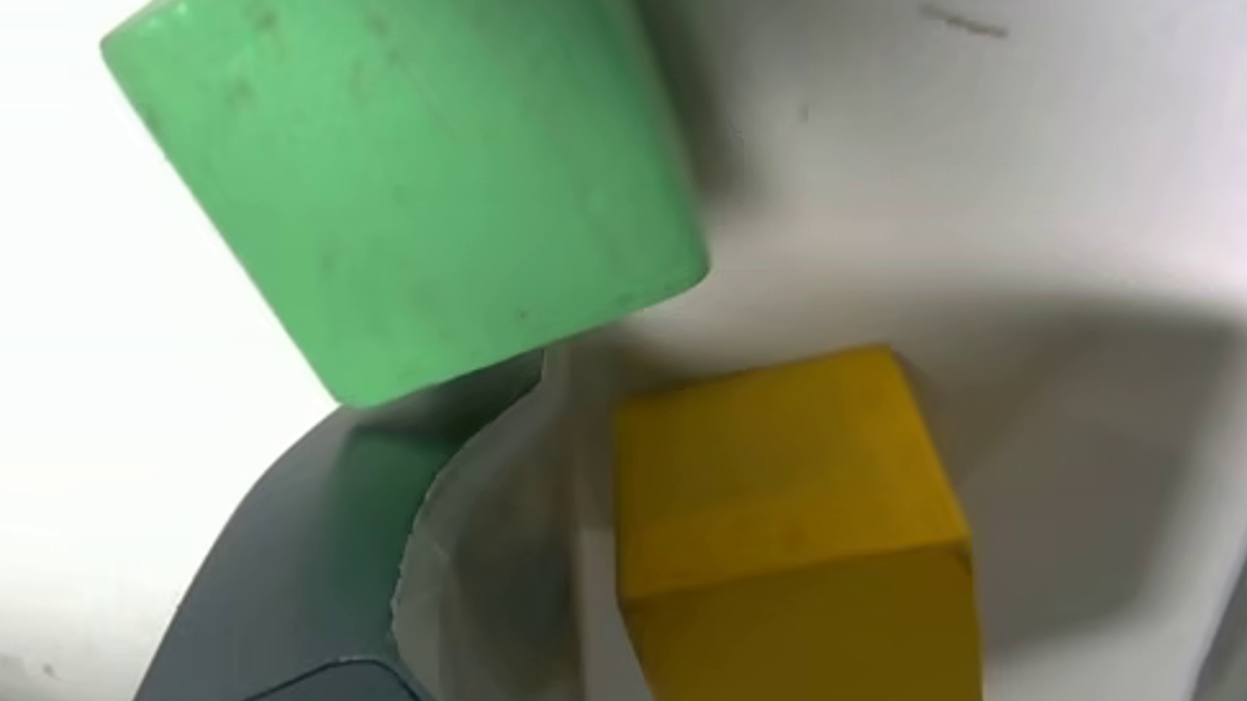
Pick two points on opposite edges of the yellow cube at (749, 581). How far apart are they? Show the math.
Actual size: about 3.8 cm
Edge pixels: (625, 607), (967, 538)
Apparent size = sqrt((967 - 625)^2 + (607 - 538)^2) = 349 px
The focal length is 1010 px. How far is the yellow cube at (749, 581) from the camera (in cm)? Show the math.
Distance from the camera = focal length * actual size / apparent size = 1010 * 3.8 / 349 = 11.0 cm
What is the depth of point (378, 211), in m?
0.09
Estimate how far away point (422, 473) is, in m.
0.09
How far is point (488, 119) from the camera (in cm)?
8.4
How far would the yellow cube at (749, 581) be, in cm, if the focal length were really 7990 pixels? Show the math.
Distance from the camera = focal length * actual size / apparent size = 7990 * 3.8 / 349 = 87.0 cm
